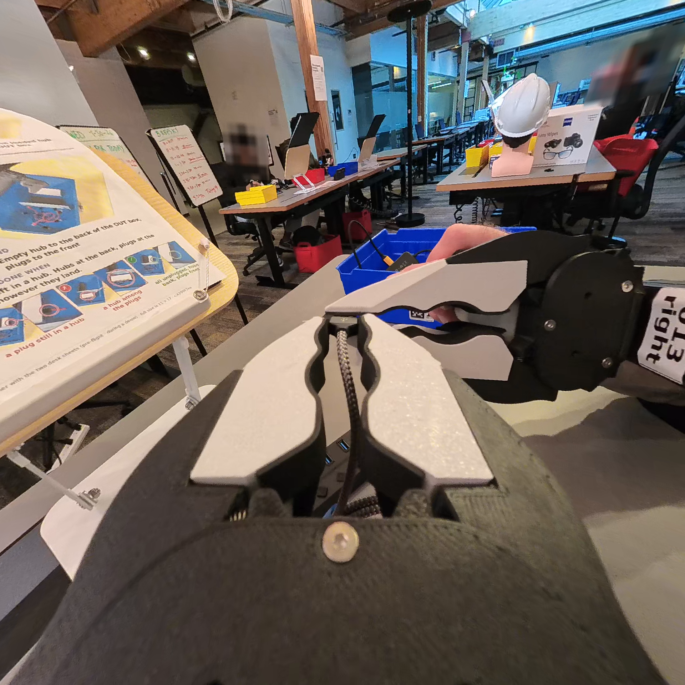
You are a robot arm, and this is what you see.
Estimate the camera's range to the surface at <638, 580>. 20 centimeters
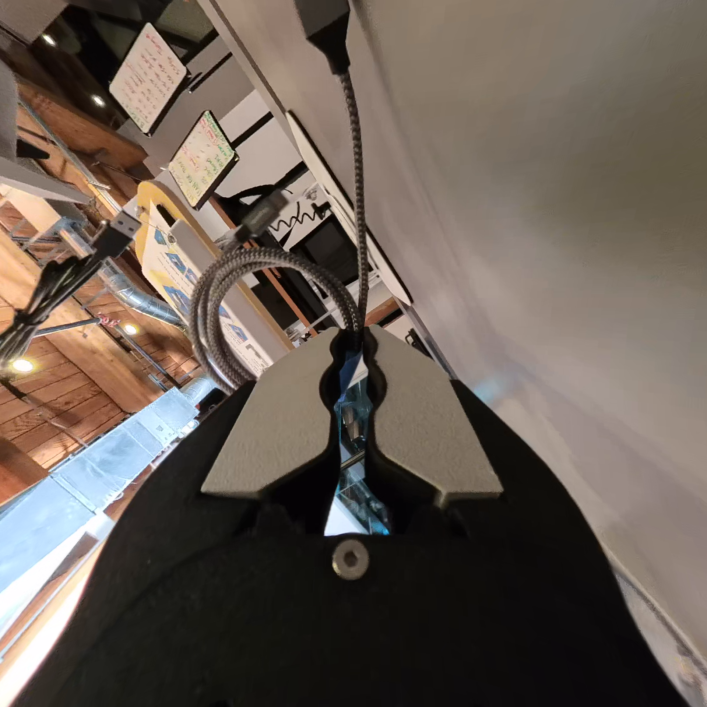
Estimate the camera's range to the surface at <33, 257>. 311 centimeters
